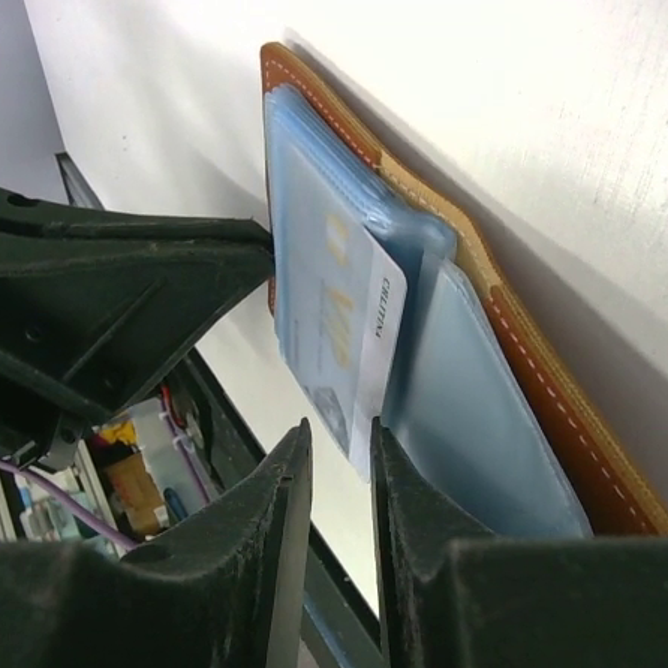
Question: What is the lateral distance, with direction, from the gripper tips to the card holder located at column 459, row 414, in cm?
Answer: Best guess: 2.5 centimetres to the right.

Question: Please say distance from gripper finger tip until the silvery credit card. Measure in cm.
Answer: My estimate: 3.7 centimetres.

